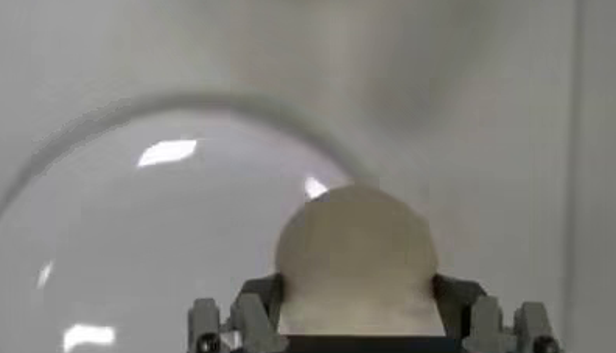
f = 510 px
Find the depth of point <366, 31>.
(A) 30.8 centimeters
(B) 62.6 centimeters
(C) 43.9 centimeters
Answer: (C) 43.9 centimeters
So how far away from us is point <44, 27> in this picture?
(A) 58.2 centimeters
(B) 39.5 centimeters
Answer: (B) 39.5 centimeters
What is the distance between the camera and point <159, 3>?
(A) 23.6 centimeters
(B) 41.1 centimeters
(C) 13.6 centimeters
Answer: (B) 41.1 centimeters
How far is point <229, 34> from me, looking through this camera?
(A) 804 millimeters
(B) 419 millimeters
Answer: (B) 419 millimeters
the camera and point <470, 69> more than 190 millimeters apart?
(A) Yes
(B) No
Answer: (A) Yes
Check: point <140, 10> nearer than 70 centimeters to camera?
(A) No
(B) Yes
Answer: (B) Yes
